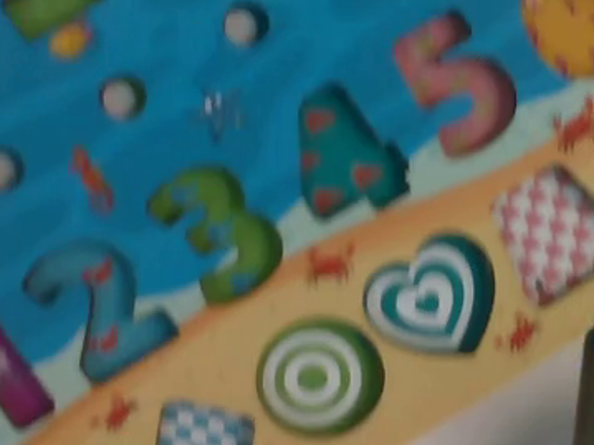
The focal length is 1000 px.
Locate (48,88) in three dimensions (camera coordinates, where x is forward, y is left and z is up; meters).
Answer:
(0.290, 0.069, 0.038)

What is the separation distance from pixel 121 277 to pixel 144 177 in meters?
0.028

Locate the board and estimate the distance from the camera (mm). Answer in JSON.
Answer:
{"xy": [187, 68], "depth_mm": 288}

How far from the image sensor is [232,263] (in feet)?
0.940

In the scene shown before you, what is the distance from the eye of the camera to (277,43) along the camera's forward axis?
0.287m

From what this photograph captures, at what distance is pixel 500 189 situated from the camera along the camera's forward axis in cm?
28.4

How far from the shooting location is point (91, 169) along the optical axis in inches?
11.36

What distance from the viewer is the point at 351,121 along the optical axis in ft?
0.939

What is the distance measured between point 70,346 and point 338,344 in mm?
74

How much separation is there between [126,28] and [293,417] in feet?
0.392

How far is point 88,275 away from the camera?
0.288 m

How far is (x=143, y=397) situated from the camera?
287 mm

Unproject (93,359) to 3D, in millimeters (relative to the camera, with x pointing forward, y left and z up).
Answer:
(288, 56, -38)

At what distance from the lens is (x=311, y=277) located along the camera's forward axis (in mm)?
285

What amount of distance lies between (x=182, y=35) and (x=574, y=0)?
0.370ft
